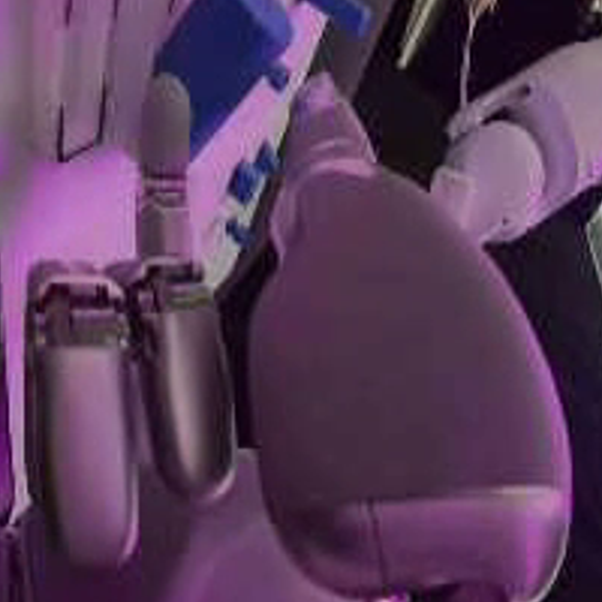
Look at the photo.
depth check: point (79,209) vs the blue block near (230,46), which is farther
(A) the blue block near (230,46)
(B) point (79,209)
B
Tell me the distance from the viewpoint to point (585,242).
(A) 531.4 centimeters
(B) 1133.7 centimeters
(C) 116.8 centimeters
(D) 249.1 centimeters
D
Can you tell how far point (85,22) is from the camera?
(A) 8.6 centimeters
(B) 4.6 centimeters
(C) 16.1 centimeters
A
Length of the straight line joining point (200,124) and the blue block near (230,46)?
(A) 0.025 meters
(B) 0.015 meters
A
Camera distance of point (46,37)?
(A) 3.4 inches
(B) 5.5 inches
A
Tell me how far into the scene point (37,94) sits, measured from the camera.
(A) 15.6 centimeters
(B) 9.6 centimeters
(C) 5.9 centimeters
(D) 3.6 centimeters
B
